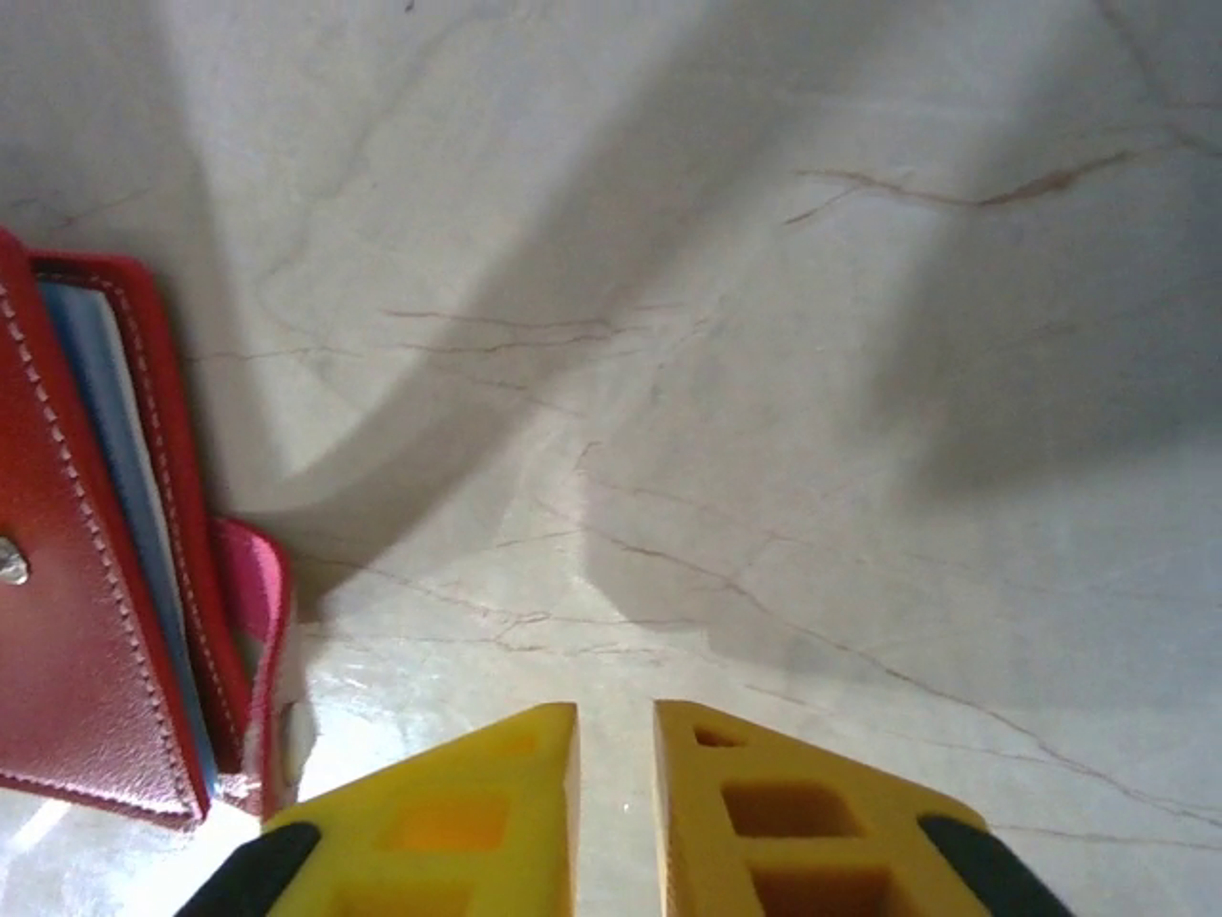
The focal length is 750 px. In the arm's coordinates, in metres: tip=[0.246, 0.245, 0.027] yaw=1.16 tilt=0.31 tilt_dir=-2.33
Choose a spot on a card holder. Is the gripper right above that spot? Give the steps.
Card holder: at (134, 705)
Going straight down, the gripper lands at: (647, 664)
Error right in the image ≈ -0.088 m
Error up in the image ≈ -0.016 m
Image right, in the arm's axes = (cos(yaw), sin(yaw)) = (cos(1.16), sin(1.16)) = (0.399, 0.917)
Image up, in the arm's axes = (-sin(yaw), cos(yaw)) = (-0.917, 0.399)
Move = error right × image right + error up × image up = -0.088 × (0.399, 0.917) + (-0.016) × (-0.917, 0.399) = (-0.020, -0.087) m
Target = tip + move = (0.246, 0.245) + (-0.020, -0.087) = (0.226, 0.158) m
Length of the move = √((-0.020)² + (-0.087)²) = 0.089 m
Lined up (within 0.02 m)? 0.089 ≥ 0.02, so no
